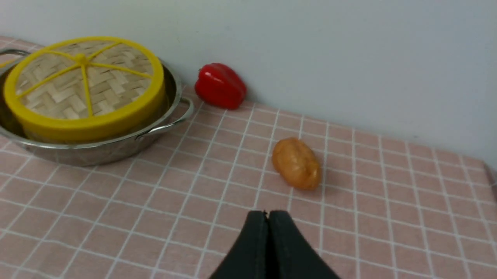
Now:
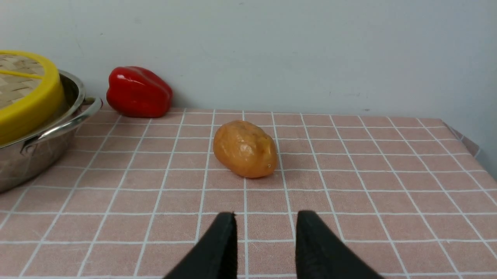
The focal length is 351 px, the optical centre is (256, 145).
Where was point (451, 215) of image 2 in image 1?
[454, 258]
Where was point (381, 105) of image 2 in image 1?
[429, 136]
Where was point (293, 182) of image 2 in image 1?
[330, 198]
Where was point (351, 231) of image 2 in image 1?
[366, 253]
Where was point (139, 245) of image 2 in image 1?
[209, 226]
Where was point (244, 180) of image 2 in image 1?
[291, 188]
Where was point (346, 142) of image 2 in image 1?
[386, 168]
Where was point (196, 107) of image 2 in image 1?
[264, 104]
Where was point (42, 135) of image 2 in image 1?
[151, 130]
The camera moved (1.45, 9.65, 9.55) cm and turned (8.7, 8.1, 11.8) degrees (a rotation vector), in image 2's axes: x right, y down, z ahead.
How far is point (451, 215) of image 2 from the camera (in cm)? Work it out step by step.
Same point in image 1: (454, 258)
Lens distortion: small
Without the rotation = (454, 258) rotated by (-8.7, -8.1, -11.8) degrees = (425, 271)
Parallax in y = 271 - 215 = 56 px
Pixels from centre = 271 - 145 = 126 px
Depth = (focal length × move down - pixels from centre × move ahead) / parallax = (351 × 9.65 - 126 × 9.55) / 56 = (3387.15 - 1203.3) / 56 = 2183.85 / 56 = 39.0 cm
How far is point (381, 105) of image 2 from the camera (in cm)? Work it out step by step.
Same point in image 1: (429, 136)
Lens distortion: small
Without the rotation = (429, 136) rotated by (-8.7, -8.1, -11.8) degrees = (371, 160)
Parallax in y = 160 - 105 = 55 px
Pixels from centre = 160 - 145 = 15 px
Depth = (focal length × move down - pixels from centre × move ahead) / parallax = (351 × 9.65 - 15 × 9.55) / 55 = (3387.15 - 143.25) / 55 = 3243.9 / 55 = 59.0 cm
